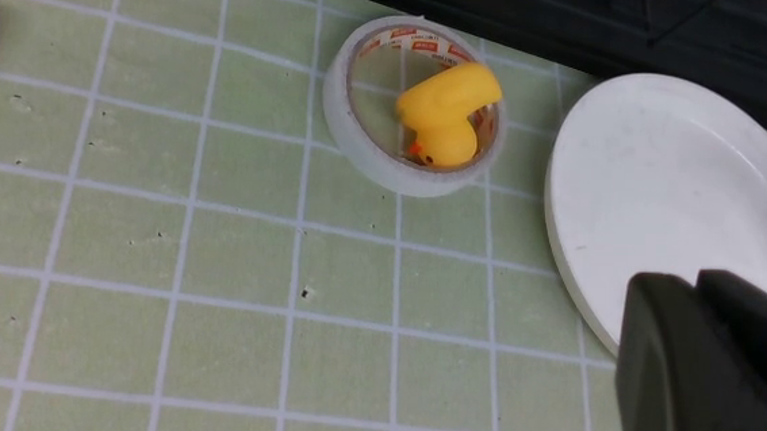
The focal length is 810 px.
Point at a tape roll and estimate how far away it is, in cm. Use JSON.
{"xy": [415, 34], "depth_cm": 44.0}
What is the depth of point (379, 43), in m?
0.440
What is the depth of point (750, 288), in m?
0.105
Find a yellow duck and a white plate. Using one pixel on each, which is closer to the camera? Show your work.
Yellow duck: pixel (436, 108), depth ~ 39.5 cm
White plate: pixel (667, 181), depth ~ 47.8 cm
Compare the depths: 39.5 < 47.8
Answer: yellow duck
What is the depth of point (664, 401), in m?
0.092
